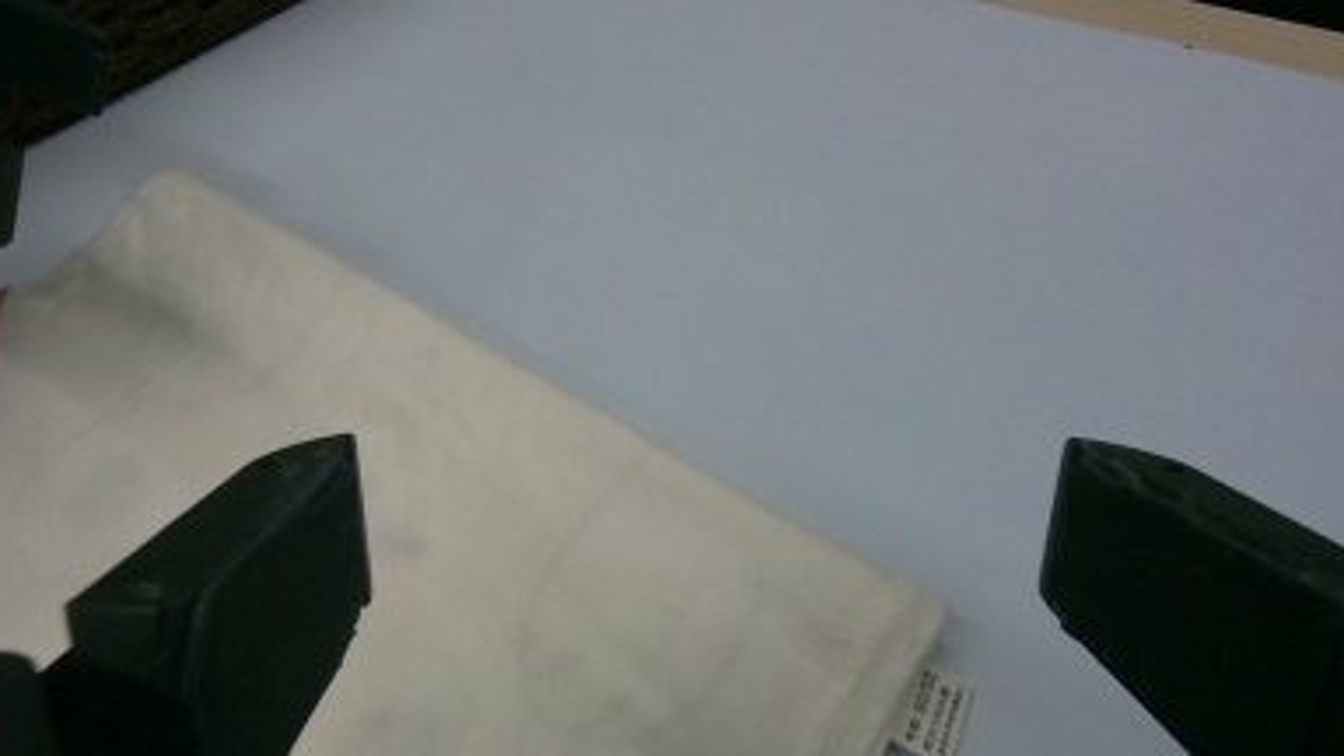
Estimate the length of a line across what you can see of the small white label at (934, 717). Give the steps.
True size ≈ 1.4 cm
Edges: (903, 704), (964, 730)
Size in the image = √((964 − 903)² + (730 − 704)²) = 66 px
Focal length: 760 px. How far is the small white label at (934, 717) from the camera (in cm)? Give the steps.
Depth = focal length × true size ÷ size in the image = 760 × 1.4 ÷ 66 = 16.1 cm
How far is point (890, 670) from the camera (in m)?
0.163
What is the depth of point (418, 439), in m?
0.209
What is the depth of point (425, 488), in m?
0.200
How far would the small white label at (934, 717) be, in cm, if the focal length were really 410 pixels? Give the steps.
Depth = focal length × true size ÷ size in the image = 410 × 1.4 ÷ 66 = 8.7 cm
